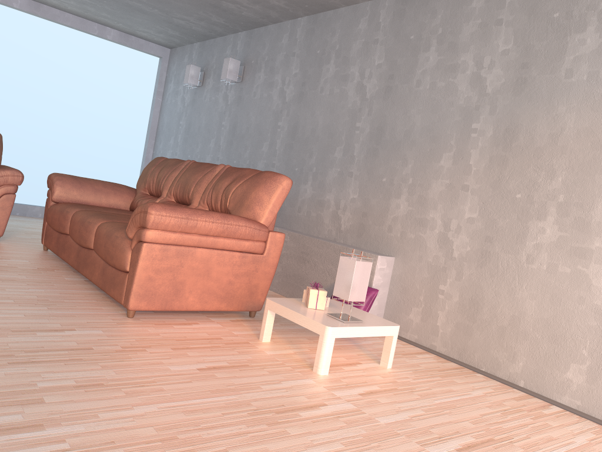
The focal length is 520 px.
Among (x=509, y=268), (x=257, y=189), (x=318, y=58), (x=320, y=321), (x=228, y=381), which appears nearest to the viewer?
(x=228, y=381)

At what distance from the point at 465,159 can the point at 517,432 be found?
5.59 feet

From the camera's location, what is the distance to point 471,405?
249 centimetres

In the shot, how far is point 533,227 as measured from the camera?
2.95m

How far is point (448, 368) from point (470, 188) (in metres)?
1.11

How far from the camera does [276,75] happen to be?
5.05m

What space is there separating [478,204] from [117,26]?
5147 millimetres

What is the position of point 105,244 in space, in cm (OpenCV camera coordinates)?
(-117, 11, 313)

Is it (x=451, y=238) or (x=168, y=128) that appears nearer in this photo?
(x=451, y=238)

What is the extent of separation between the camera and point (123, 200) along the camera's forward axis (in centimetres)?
455

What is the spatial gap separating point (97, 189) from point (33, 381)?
2809 mm

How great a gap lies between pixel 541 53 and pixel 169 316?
8.69 ft

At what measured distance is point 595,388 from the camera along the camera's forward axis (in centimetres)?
261

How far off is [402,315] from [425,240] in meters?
0.54

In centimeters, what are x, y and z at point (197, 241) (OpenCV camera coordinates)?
(-58, 8, 295)

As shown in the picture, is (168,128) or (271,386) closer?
(271,386)

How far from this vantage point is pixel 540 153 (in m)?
2.96

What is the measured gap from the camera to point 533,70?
305cm

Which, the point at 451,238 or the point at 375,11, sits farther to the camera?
the point at 375,11

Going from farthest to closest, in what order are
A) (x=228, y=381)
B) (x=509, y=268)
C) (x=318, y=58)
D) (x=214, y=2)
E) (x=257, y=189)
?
(x=214, y=2)
(x=318, y=58)
(x=257, y=189)
(x=509, y=268)
(x=228, y=381)

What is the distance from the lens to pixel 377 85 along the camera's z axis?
13.1 ft

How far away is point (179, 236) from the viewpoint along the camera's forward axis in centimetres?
288

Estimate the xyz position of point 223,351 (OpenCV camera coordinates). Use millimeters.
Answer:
(-390, 625, 2609)
